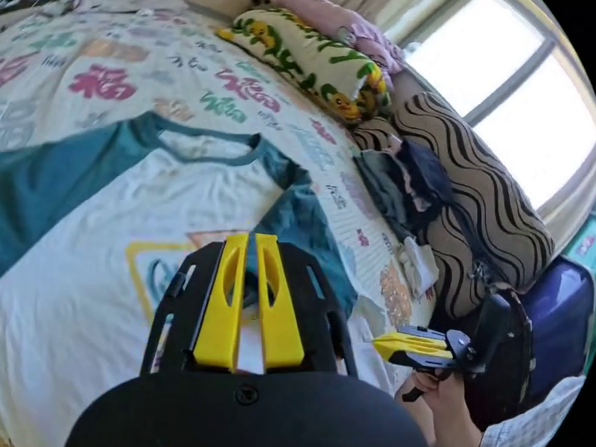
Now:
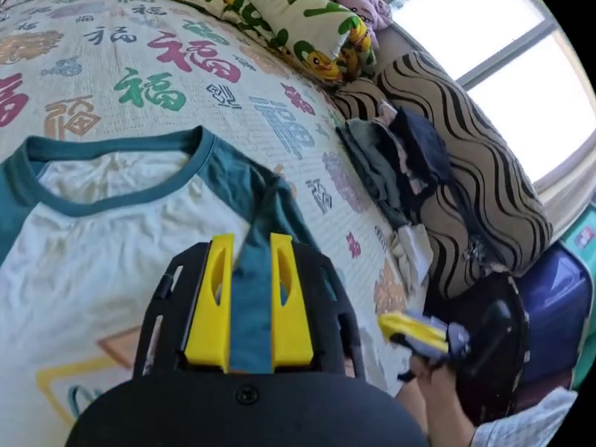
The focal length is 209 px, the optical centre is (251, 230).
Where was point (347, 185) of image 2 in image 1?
[359, 197]
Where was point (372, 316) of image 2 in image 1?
[378, 297]
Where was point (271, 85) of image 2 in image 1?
[302, 118]
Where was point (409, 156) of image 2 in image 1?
[412, 178]
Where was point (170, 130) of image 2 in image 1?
[239, 132]
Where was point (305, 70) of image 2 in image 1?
[329, 109]
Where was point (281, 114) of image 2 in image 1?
[310, 139]
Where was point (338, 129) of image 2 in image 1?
[354, 158]
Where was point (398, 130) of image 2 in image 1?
[404, 157]
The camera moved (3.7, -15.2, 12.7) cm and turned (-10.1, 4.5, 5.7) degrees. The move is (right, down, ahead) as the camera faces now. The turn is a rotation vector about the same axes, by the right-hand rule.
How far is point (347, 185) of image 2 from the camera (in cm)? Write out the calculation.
Match in image 1: (359, 197)
Lens distortion: too large to triangulate
Estimated depth ~ 59.4 cm
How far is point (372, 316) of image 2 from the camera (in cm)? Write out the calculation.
Match in image 1: (378, 297)
Lens distortion: too large to triangulate
Estimated depth ~ 42.1 cm
